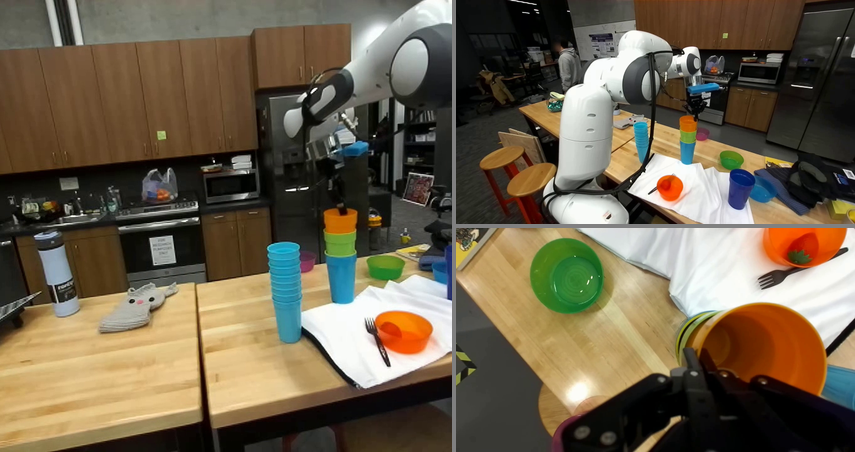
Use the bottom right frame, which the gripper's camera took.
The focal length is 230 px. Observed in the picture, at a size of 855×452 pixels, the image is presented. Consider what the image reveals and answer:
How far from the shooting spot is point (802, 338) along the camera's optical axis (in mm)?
181

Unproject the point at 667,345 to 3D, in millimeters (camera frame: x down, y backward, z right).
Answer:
(11, -424, 21)

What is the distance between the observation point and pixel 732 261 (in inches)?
15.85

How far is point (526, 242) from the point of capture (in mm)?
412

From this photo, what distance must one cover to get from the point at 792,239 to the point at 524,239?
46.7cm

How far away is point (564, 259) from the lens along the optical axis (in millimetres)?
406

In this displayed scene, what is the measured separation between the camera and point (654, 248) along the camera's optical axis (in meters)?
0.378

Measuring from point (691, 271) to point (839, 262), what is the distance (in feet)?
0.840

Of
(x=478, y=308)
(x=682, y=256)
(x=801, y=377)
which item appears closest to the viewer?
(x=801, y=377)

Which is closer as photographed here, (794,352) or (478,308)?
(794,352)

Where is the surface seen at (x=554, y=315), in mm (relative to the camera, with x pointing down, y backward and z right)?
(-46, -424, -188)

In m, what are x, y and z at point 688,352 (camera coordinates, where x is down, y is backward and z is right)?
(0.009, -0.157, 0.023)

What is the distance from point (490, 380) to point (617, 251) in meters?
1.553

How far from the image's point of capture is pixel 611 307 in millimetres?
420

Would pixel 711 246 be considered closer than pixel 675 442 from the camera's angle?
No

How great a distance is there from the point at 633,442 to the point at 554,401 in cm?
77.2

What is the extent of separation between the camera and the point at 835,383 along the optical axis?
14.02 inches

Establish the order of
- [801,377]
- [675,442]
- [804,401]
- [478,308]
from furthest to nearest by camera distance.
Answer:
[478,308]
[801,377]
[804,401]
[675,442]

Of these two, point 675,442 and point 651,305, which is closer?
point 675,442

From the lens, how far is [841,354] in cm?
41.7

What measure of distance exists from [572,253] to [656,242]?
0.484 ft

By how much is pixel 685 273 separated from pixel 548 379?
323mm

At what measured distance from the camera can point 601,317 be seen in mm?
422
